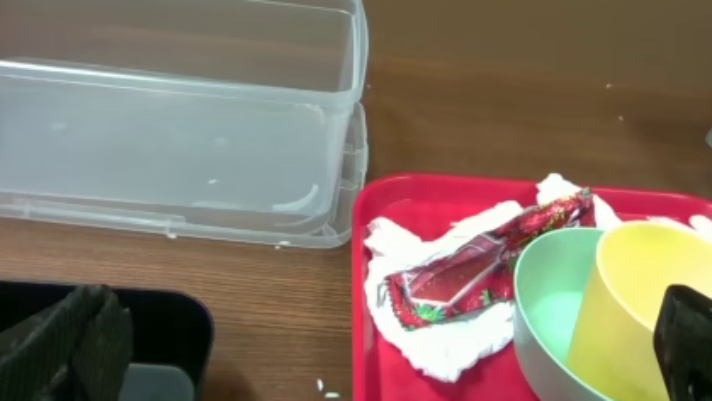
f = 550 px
<question>The white napkin located at (444, 347) is to the right of the end effector, true? Answer yes or no.</question>
<answer>Yes</answer>
<question>Would a 130 millimeters advance of the TCP along its approach vector fall short of the pale green bowl located at (559, 254)? Answer yes or no.</question>
<answer>Yes</answer>
<question>How deep is the red tray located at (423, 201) relative to the fingertips, in the gripper's pointing direction? Report lengths in mm.</question>
<answer>258 millimeters</answer>
<question>What's the left-right separation from the fingertips to the red tray? Report lengths in mm.</question>
<answer>21 millimeters right</answer>
<question>Operator here: in the gripper camera, should I jog up or down to aim at the white napkin located at (444, 347)?</question>
<answer>Down</answer>
<question>The white napkin located at (444, 347): how far in front of the fingers, along the direction the hand points? Report lengths in mm.</question>
<answer>131 millimeters</answer>
